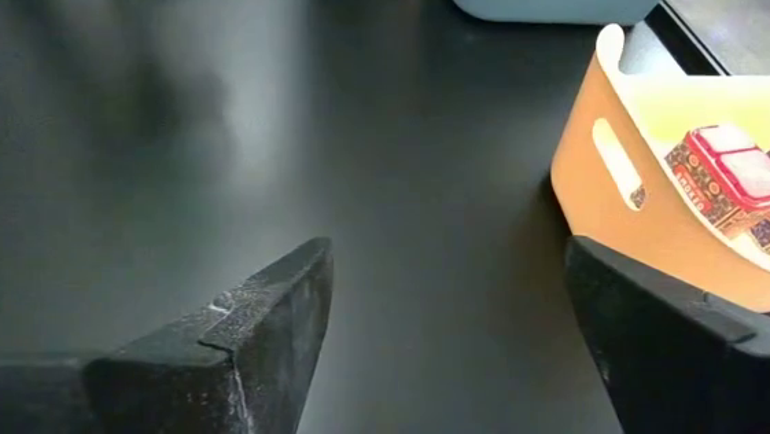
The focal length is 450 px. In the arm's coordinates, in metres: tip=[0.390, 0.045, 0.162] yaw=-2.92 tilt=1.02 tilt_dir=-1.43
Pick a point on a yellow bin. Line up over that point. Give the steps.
Yellow bin: at (626, 180)
Going straight down, the gripper lands at: (393, 403)
Offset right in the picture ≈ 0.127 m
Offset up in the picture ≈ 0.109 m
Picture right, in the arm's axes = (cos(yaw), sin(yaw)) = (cos(-2.92), sin(-2.92)) = (-0.976, -0.220)
Picture up, in the arm's axes = (-sin(yaw), cos(yaw)) = (0.220, -0.976)
Move = offset right × picture right + offset up × picture up = 0.127 × (-0.976, -0.220) + 0.109 × (0.220, -0.976) = (-0.100, -0.134) m
Target = tip + move = (0.390, 0.045) + (-0.100, -0.134) = (0.290, -0.089) m
Length of the move = √((-0.100)² + (-0.134)²) = 0.167 m
Lined up to begin with (within 0.02 m)? 0.167 ≥ 0.02, so no
